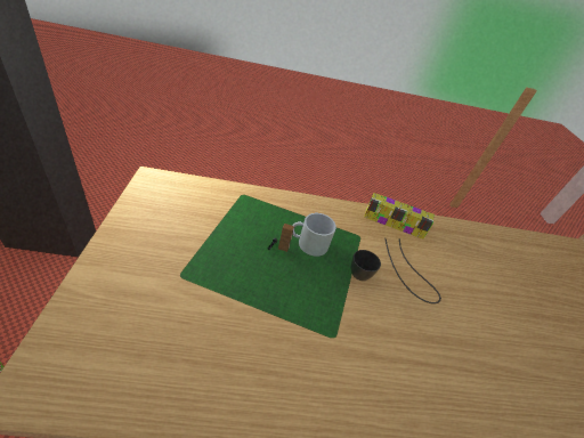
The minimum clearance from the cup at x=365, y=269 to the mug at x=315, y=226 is 83 millimeters.
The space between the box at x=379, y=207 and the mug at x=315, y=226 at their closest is 214 millimeters.
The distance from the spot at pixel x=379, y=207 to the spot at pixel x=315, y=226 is 262 millimeters.
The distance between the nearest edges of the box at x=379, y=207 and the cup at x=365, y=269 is 230 millimeters.
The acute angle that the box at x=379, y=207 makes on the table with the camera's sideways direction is 20 degrees.
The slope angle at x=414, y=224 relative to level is 89 degrees.
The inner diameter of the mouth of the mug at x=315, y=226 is 90 millimeters.
